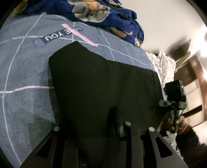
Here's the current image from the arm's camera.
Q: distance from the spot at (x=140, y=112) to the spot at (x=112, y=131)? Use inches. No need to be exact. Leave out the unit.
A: 3
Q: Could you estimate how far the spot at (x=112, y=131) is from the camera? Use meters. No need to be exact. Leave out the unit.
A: 0.10
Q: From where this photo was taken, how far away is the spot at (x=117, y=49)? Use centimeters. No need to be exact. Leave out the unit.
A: 27
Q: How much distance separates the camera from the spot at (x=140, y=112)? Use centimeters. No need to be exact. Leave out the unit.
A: 16
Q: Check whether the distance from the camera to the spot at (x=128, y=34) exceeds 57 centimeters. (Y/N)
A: N
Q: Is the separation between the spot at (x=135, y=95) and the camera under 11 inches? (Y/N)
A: Y
